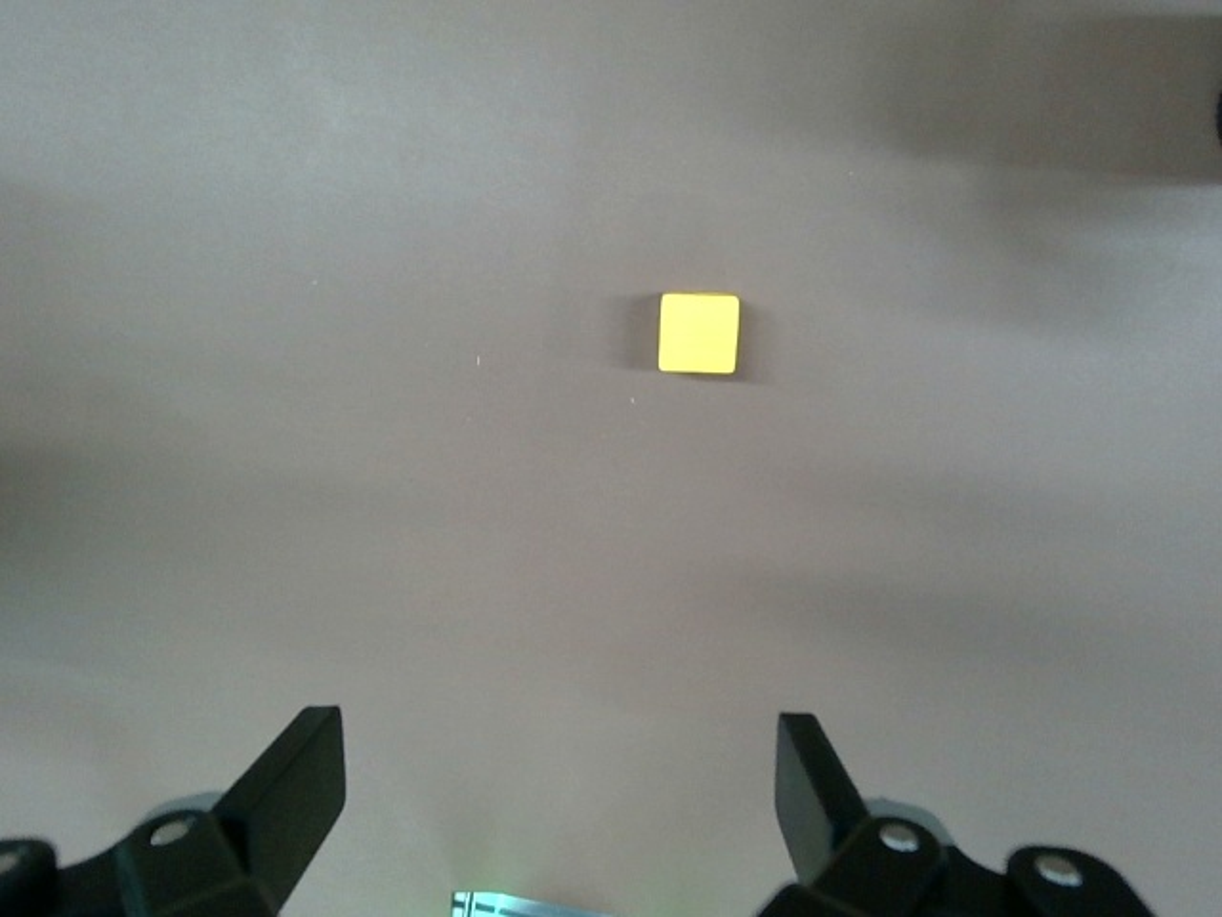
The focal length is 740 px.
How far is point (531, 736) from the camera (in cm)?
61.7
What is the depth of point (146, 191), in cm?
52.5
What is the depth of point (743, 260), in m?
0.509
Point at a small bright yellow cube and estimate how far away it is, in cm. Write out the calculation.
Pixel: (697, 333)
Edges: (659, 331), (737, 335)
Size in pixels = sqrt((737 - 659)^2 + (335 - 331)^2) = 78 px
Physical size: about 5.0 cm
Depth = focal length * physical size / size in pixels = 740 * 5.0 / 78 = 47.4 cm
